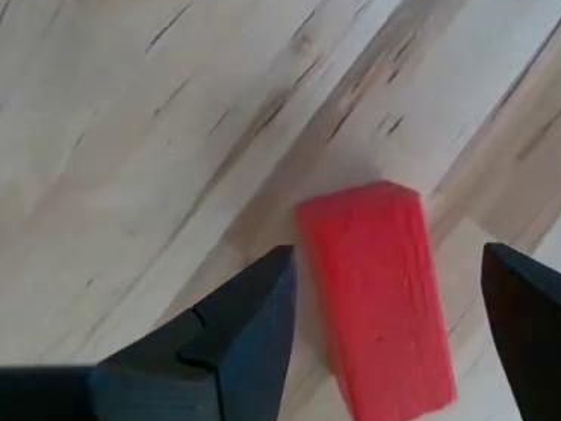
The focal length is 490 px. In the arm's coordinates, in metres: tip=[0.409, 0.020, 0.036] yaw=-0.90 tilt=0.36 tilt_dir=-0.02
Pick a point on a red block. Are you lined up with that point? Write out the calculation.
Red block: at (377, 303)
Going straight down, the gripper lands at: (379, 250)
Error right in the image ~ -0.001 m
Error up in the image ~ -0.014 m
Image right, in the arm's axes = (cos(yaw), sin(yaw)) = (cos(-0.90), sin(-0.90)) = (0.622, -0.783)
Image up, in the arm's axes = (-sin(yaw), cos(yaw)) = (0.783, 0.622)
Move = error right * image right + error up * image up = -0.001 * (0.622, -0.783) + (-0.014) * (0.783, 0.622) = (-0.012, -0.008) m
Target = tip + move = (0.409, 0.020) + (-0.012, -0.008) = (0.397, 0.012) m
Distance to move = sqrt((-0.012)**2 + (-0.008)**2) = 0.014 m
Lined up (within 0.02 m)? 0.014 < 0.02, so yes
